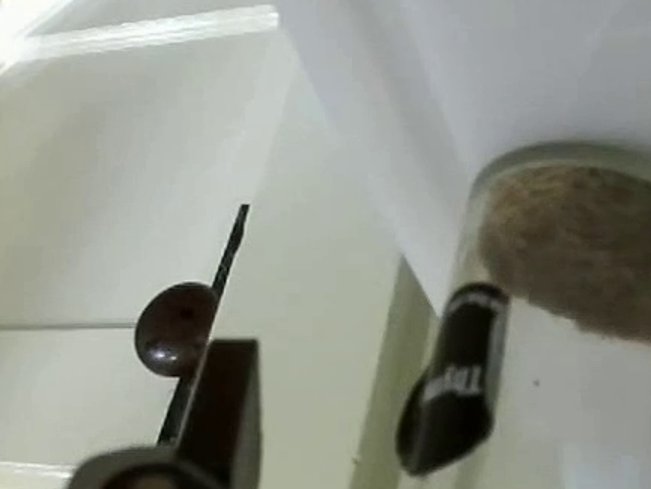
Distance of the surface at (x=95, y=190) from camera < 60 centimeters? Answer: Nope.
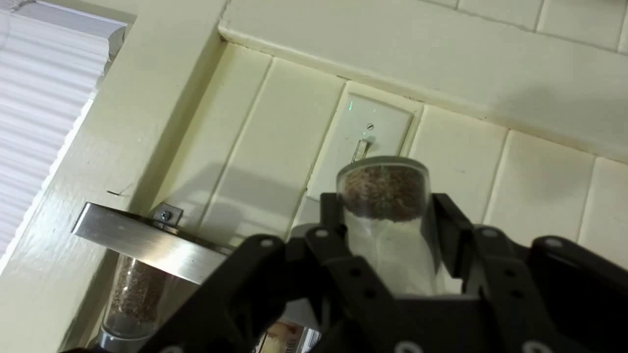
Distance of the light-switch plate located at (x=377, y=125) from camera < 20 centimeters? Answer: Nope.
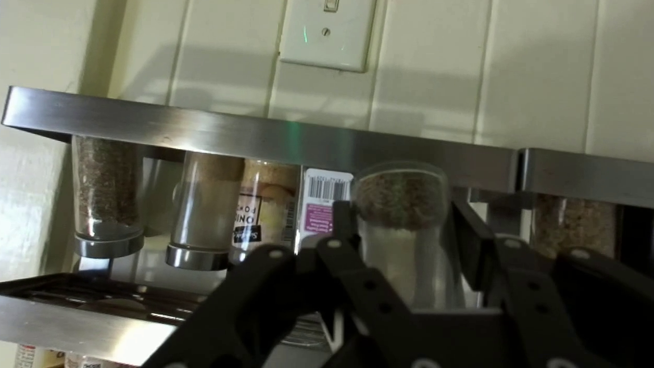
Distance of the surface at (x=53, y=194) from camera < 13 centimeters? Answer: Nope.
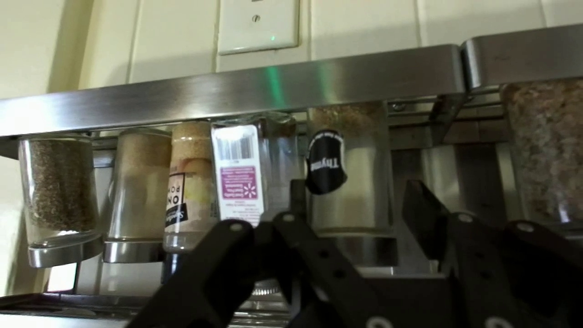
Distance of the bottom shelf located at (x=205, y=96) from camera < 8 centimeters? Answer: Nope.
